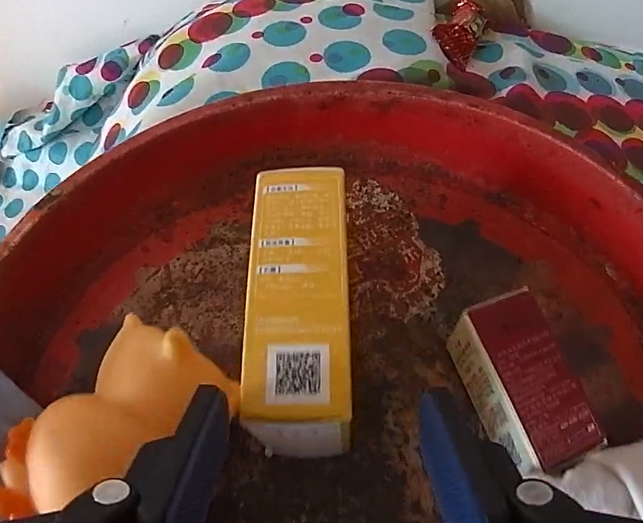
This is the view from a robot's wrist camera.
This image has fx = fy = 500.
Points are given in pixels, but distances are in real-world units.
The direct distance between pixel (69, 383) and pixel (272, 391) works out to 11 cm.
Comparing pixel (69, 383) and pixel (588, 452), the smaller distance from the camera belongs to pixel (588, 452).
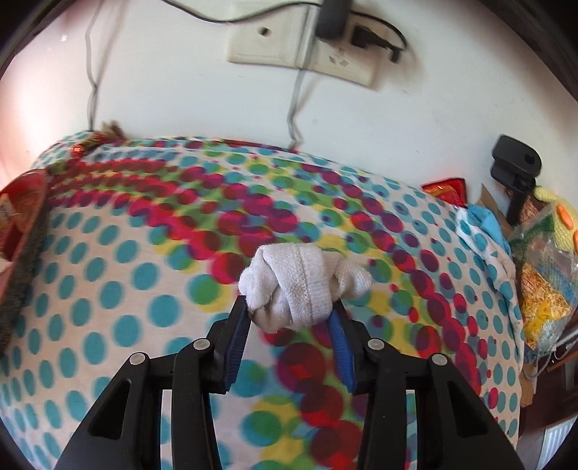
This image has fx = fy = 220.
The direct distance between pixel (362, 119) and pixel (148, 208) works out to 26 cm.
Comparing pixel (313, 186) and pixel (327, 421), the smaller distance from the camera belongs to pixel (327, 421).
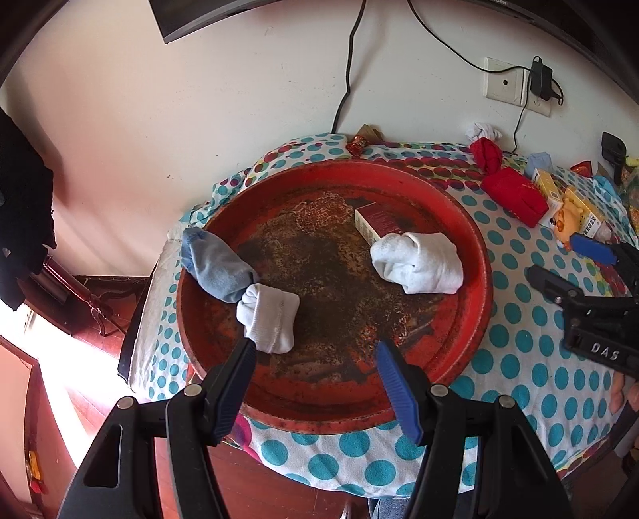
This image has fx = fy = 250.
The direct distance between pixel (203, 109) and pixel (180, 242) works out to 35 cm.
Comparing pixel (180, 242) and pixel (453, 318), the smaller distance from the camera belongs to pixel (453, 318).
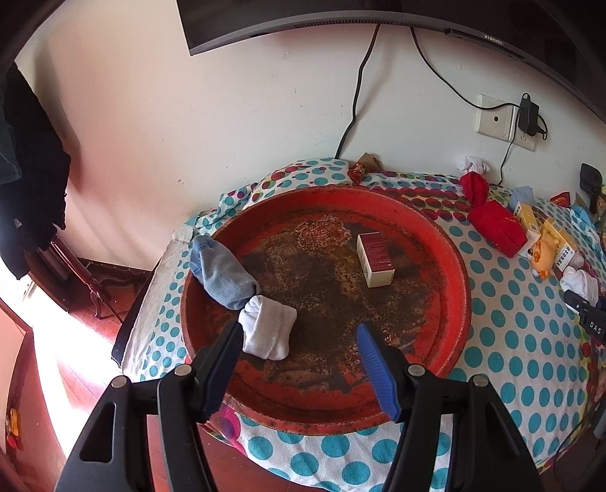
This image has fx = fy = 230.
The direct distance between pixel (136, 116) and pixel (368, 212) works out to 65 cm.
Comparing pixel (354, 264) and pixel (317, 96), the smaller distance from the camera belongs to pixel (354, 264).
